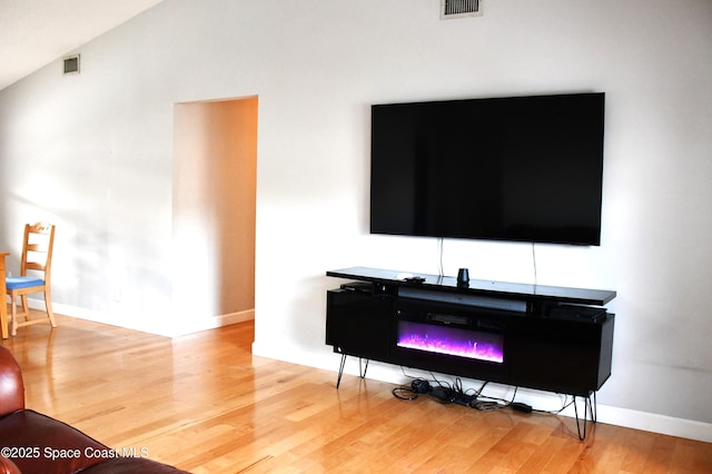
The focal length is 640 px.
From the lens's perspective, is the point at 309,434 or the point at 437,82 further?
the point at 437,82

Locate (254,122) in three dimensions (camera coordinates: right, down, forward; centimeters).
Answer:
(-102, -115, 640)

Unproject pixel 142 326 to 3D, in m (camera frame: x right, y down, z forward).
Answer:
(-1.95, 0.82, 5.82)

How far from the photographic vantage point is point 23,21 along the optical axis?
543 centimetres

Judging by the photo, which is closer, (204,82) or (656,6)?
(656,6)

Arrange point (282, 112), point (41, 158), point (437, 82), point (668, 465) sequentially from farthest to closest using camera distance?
point (41, 158), point (282, 112), point (437, 82), point (668, 465)

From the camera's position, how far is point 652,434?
3523mm

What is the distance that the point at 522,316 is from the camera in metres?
3.53

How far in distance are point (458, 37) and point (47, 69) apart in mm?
4517

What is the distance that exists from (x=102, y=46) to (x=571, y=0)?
4.36 metres

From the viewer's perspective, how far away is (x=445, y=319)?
12.5 ft

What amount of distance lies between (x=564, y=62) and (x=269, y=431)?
269 cm

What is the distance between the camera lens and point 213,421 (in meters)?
3.54

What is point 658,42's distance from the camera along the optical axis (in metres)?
3.49

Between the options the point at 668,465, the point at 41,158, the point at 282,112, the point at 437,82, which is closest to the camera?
the point at 668,465

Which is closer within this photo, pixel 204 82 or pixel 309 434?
pixel 309 434

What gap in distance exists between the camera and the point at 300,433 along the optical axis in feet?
11.2

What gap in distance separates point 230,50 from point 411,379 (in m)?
3.01

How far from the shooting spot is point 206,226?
598cm

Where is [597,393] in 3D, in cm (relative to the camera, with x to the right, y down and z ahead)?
(142, 91, 372)

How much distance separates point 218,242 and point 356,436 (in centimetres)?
319

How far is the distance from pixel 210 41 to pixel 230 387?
2.91 m

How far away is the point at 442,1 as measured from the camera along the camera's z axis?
13.6ft
